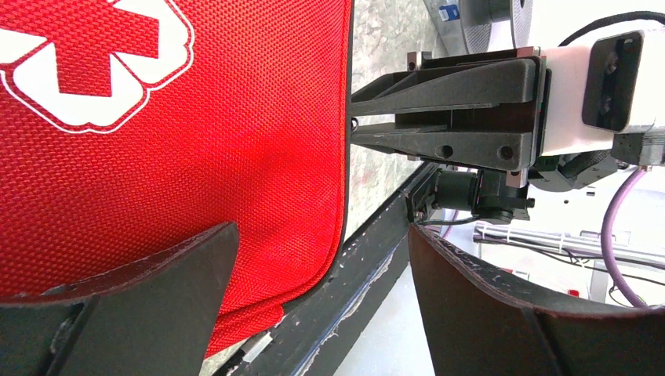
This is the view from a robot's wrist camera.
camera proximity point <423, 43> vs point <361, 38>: point <361, 38>
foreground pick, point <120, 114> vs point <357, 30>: point <120, 114>
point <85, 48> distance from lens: 9 centimeters
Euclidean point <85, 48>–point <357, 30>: 31 centimeters
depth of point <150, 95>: 11 centimeters
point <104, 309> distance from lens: 7 centimeters
